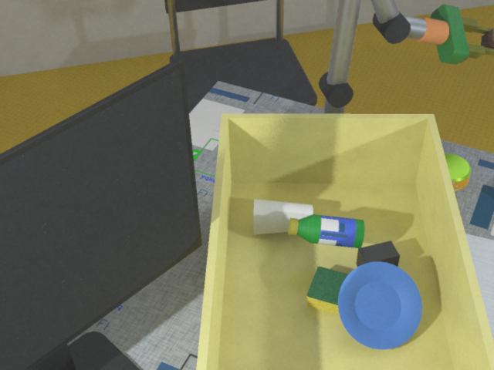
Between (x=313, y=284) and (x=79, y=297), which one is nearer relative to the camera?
(x=79, y=297)

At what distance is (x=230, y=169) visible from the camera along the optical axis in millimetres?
1405

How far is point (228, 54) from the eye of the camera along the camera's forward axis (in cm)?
250.0

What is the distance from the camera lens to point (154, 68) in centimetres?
326.9

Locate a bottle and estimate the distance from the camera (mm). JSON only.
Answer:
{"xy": [329, 230], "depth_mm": 1214}

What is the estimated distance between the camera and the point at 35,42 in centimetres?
317.5

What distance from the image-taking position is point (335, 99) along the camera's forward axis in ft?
4.684

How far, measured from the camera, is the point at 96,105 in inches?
32.52

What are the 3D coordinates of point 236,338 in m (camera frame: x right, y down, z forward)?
(-0.017, 0.254, 1.164)

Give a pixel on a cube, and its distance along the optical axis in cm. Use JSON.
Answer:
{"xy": [488, 39], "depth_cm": 147.5}

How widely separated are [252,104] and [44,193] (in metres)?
0.870

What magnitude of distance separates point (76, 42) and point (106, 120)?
252.0 centimetres

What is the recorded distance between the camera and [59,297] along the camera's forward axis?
0.941m

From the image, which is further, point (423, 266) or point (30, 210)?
point (423, 266)

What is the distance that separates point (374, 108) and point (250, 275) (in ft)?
6.207

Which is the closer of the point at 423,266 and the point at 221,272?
the point at 221,272

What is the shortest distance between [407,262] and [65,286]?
0.629m

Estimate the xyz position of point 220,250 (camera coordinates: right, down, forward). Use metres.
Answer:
(-0.044, 0.109, 1.160)

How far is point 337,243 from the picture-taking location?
4.022ft
